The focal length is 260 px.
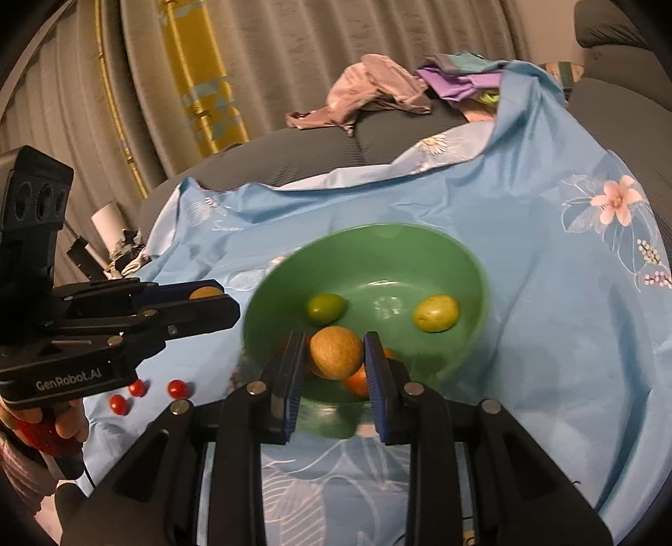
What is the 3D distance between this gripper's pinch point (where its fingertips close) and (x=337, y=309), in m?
0.15

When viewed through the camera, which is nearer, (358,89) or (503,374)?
(503,374)

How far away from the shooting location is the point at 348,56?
29.75 inches

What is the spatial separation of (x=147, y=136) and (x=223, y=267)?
102.4 centimetres

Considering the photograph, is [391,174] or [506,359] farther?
[391,174]

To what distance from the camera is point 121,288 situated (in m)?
0.12

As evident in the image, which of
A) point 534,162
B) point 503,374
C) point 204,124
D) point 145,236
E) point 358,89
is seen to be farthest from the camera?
point 204,124

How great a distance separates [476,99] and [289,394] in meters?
0.64

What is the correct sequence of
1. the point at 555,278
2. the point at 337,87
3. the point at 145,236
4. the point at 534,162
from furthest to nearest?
the point at 145,236
the point at 337,87
the point at 534,162
the point at 555,278

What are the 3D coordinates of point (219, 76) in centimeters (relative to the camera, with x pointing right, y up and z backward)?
(-50.5, 84.4, -77.0)

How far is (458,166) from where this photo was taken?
0.44m

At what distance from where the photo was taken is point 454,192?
0.42m

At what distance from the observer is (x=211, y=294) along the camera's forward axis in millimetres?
134

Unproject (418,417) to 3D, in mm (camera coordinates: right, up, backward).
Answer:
(24, -42, -65)

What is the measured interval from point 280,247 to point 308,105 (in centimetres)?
74.5

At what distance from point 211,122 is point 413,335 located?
1.11 m

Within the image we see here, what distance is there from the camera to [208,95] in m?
0.79

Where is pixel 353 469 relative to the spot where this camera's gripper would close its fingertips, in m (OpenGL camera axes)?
(0.011, -0.109, -0.023)

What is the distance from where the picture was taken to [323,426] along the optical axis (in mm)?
127

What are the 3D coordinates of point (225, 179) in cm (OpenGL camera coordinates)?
(-29.0, 24.6, -59.4)

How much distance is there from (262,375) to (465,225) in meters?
0.39

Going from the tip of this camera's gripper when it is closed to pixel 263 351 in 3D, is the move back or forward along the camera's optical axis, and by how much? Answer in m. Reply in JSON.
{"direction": "forward", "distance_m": 0.077}

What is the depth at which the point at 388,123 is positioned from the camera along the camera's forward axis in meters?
0.52

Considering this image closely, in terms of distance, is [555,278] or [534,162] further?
[534,162]

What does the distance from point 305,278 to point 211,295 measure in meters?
0.16

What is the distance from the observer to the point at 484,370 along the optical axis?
0.591ft

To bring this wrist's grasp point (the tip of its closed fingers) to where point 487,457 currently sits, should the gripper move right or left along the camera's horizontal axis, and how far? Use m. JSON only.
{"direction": "right", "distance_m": 0.038}
